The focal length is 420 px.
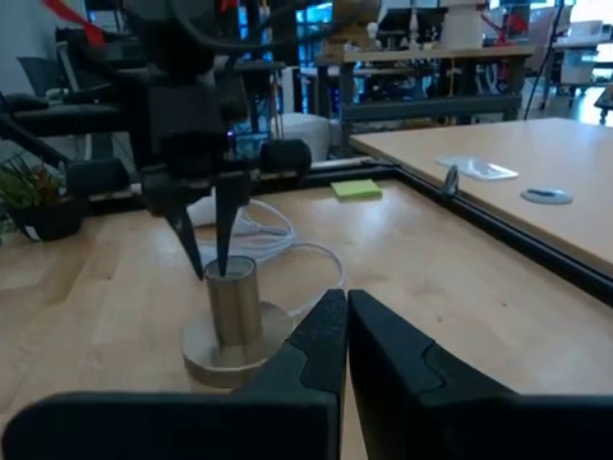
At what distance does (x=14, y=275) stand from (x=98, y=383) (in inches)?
10.86

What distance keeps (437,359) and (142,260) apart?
0.522 meters

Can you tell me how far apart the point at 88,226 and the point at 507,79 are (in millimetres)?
2784

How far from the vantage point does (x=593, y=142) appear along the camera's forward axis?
1.020 m

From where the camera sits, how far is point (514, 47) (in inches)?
97.13

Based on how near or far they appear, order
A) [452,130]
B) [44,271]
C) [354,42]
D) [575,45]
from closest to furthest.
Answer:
[44,271]
[452,130]
[354,42]
[575,45]

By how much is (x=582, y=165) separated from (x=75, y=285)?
0.919 m

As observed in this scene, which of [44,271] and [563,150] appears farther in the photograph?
[563,150]

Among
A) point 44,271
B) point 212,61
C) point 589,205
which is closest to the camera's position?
point 212,61

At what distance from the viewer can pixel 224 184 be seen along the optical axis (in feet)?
1.086

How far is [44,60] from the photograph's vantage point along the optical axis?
4.100 metres

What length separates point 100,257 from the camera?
1.787 ft

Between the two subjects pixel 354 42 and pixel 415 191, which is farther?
pixel 354 42

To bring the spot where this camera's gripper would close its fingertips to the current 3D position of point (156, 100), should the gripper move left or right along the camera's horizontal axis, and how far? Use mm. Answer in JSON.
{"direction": "left", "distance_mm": 118}

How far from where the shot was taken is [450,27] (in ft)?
7.863

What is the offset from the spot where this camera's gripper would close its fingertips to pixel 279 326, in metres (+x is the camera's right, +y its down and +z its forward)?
(-0.034, 0.065, 0.254)

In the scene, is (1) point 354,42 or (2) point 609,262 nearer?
(2) point 609,262

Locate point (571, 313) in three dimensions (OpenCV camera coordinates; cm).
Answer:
(24.7, 7.8, 38.5)

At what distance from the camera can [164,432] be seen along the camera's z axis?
0.035 metres

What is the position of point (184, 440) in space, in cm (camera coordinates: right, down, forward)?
(-1.1, 1.8, 3.6)

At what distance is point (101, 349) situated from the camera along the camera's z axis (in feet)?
1.212

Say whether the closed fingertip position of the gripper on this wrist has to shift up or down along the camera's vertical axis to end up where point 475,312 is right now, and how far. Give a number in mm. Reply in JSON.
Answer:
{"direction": "down", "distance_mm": 59}

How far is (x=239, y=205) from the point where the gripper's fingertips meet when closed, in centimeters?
25.2

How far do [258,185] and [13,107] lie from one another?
720 mm

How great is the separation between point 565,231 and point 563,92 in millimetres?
4838

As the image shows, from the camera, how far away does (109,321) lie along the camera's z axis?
0.409m

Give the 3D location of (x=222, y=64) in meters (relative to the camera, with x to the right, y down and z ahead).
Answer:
(-0.068, -0.135, 0.338)
